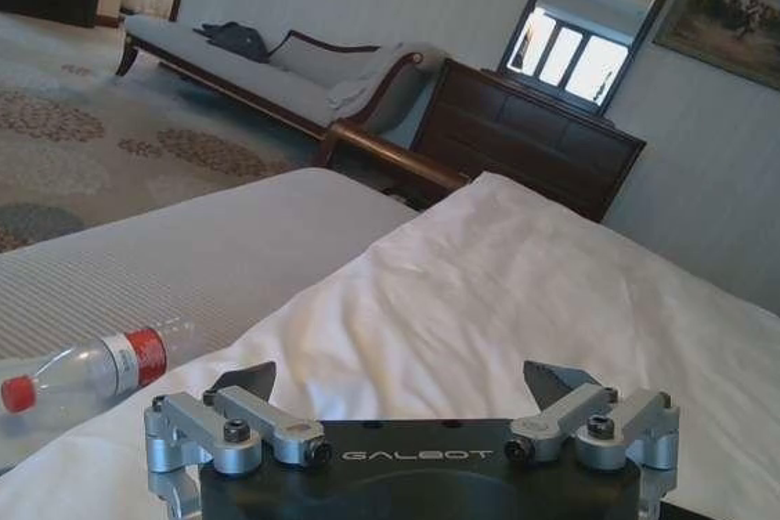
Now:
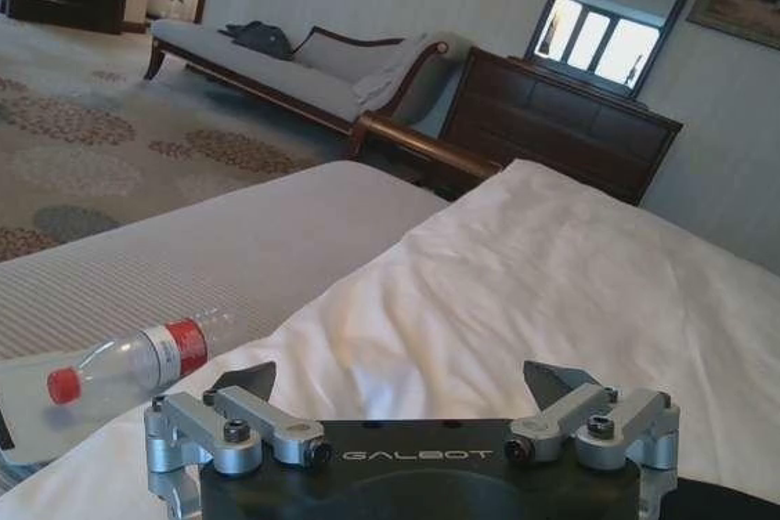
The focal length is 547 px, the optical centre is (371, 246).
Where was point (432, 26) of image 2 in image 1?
[408, 36]
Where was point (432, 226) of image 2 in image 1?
[397, 238]
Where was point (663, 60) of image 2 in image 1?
[630, 79]
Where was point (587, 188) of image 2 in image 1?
[551, 203]
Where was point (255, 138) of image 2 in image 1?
[227, 140]
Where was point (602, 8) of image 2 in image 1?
[575, 25]
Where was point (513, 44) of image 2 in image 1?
[487, 57]
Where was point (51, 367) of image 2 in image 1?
[5, 374]
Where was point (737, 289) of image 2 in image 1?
[688, 307]
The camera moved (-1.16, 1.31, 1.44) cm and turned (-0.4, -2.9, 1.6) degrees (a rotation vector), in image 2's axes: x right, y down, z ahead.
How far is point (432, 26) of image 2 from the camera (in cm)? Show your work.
Same point in image 1: (408, 36)
Lens distortion: small
Without the rotation = (408, 36) rotated by (0.4, 2.9, -1.6) degrees = (430, 29)
Shift in y = 29 - 26 = 3 px, too small to triangulate
Depth by eye ≈ 330.8 cm
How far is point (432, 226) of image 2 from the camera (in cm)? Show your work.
Same point in image 1: (397, 238)
Lens distortion: small
Without the rotation = (397, 238) rotated by (0.4, 2.9, -1.6) degrees = (425, 233)
Shift in x = 425 - 432 = -7 px, too small to triangulate
Depth by eye ≈ 93.0 cm
